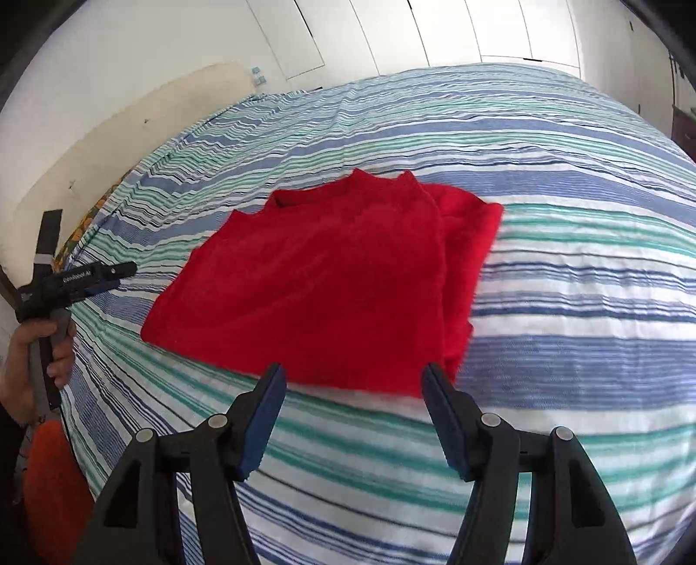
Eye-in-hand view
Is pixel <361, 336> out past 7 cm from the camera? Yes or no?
yes
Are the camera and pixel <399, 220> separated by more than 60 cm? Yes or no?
no
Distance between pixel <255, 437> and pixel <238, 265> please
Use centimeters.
about 25.2 cm
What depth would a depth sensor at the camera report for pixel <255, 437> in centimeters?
about 7.4 cm
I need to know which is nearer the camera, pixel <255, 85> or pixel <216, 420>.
pixel <216, 420>
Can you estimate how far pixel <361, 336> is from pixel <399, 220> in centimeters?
about 12.2 cm
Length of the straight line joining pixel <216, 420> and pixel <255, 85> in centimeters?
about 207.0 cm
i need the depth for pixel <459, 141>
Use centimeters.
about 32.0 cm
